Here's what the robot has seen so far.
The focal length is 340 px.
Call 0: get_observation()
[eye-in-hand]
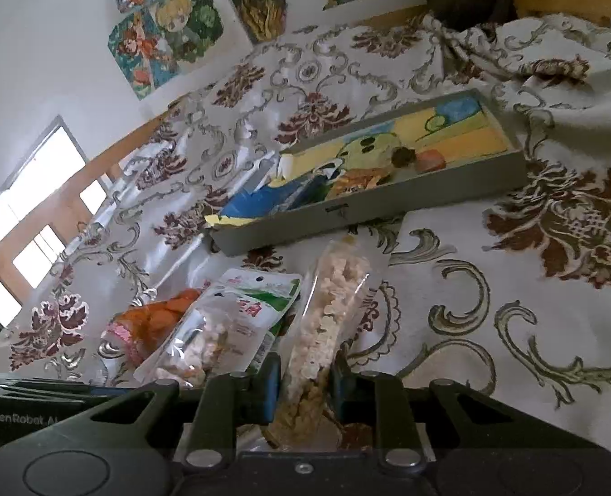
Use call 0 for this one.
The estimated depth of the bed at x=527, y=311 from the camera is 175 mm.
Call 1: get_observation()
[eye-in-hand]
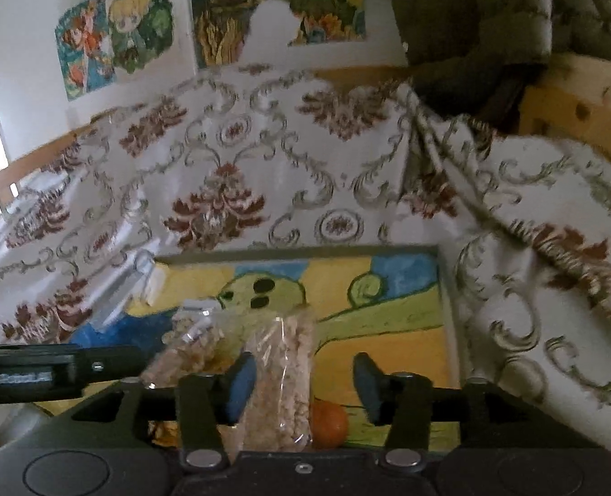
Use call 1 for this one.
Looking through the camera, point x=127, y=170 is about 559 mm away.
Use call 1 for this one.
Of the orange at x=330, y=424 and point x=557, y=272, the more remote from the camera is point x=557, y=272.
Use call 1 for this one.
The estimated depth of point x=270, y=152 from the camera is 558 mm.
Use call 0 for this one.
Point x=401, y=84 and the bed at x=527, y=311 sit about 574 mm from each other.
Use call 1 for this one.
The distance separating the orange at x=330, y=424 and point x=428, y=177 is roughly 381 mm.
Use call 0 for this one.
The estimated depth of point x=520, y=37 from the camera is 403 mm.
